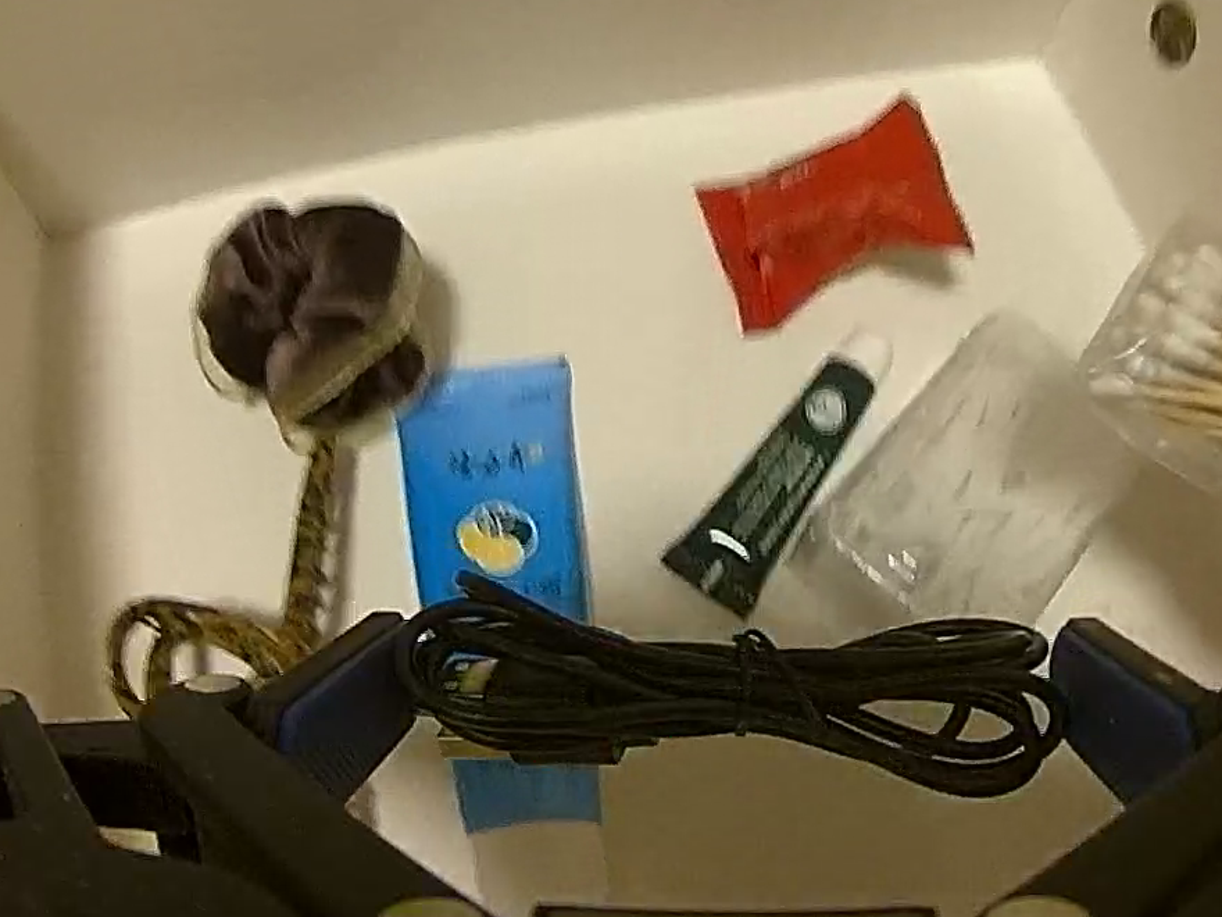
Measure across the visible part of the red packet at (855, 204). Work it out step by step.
Actual size ≈ 6.5 cm
Edges: (719, 259), (942, 170)
Size in the image = √((942 - 719)² + (259 - 170)²) = 240 px
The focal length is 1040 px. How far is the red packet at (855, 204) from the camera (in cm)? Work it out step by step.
Distance from the camera = focal length × actual size / size in the image = 1040 × 6.5 / 240 = 28.2 cm
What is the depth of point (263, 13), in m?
0.220
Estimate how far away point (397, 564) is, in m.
0.232
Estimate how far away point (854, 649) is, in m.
0.142
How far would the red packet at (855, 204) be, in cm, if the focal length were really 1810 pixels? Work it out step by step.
Distance from the camera = focal length × actual size / size in the image = 1810 × 6.5 / 240 = 49.0 cm
